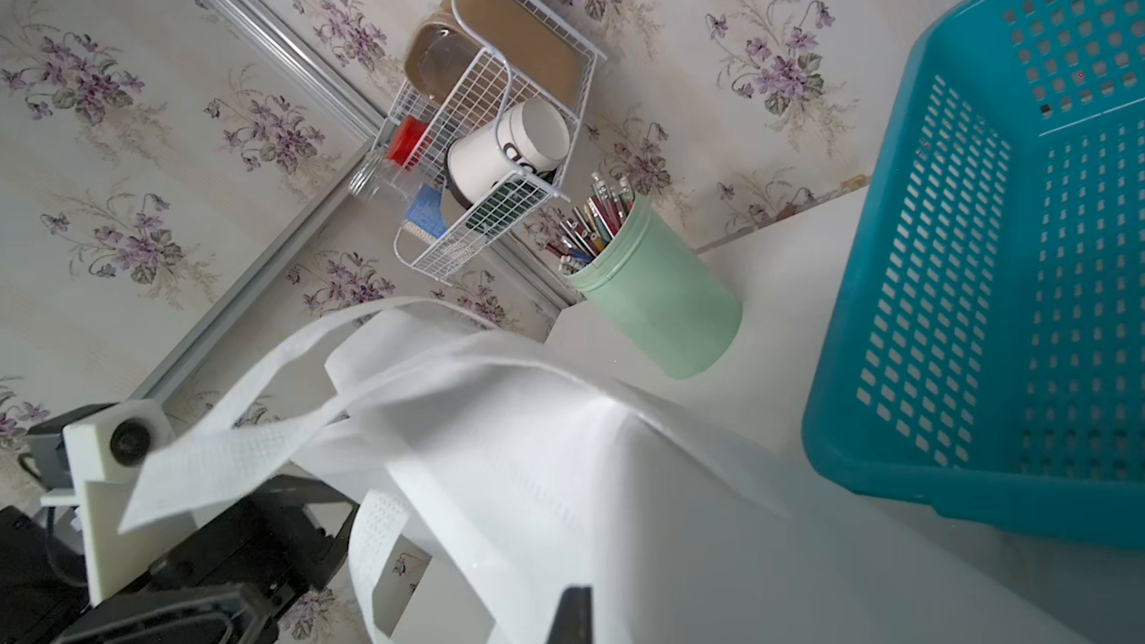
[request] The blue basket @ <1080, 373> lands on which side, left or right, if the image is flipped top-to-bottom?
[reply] right
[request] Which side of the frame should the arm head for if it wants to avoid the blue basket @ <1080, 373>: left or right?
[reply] left
